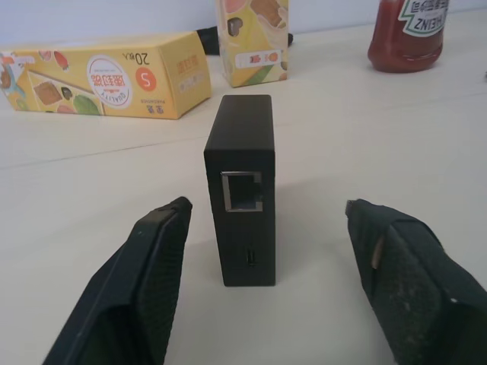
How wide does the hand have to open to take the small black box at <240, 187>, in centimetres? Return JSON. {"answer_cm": 1.9}
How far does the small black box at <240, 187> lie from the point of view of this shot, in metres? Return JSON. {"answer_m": 0.088}
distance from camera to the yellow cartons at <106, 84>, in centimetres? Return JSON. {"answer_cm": 27.2}
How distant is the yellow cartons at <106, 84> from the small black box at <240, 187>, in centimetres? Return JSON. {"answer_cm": 24.0}
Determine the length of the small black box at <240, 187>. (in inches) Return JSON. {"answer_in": 3.1}
